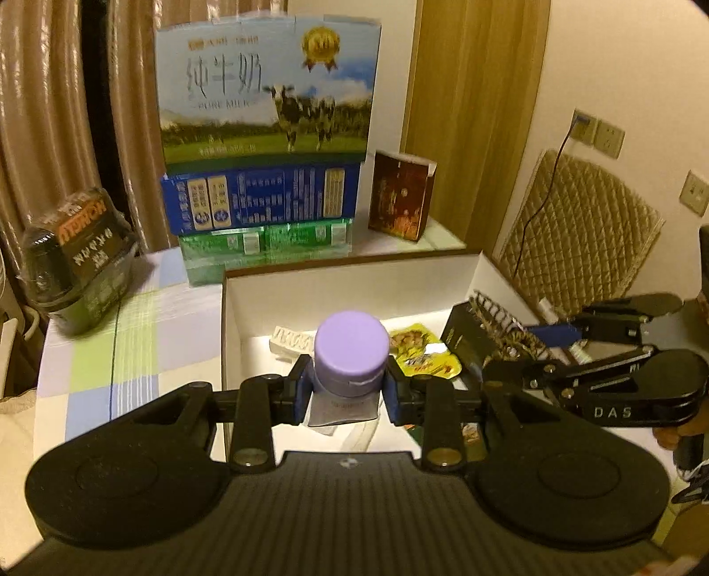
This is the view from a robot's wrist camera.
* **lens-to-purple-capped tube seen at column 349, row 355 distance:** 112 mm.
* **distance camera to point column 266, row 38:** 289 mm.
* **point column 310, row 154 observed depth:** 412 mm.
* **distance from camera to point column 240, row 30:** 273 mm.
* **greater camera distance (point column 121, row 169, point column 136, row 377):** Point column 121, row 169.
* **depth to point column 561, row 529:** 35 mm.
* **point column 432, row 105 range from camera:** 677 mm.
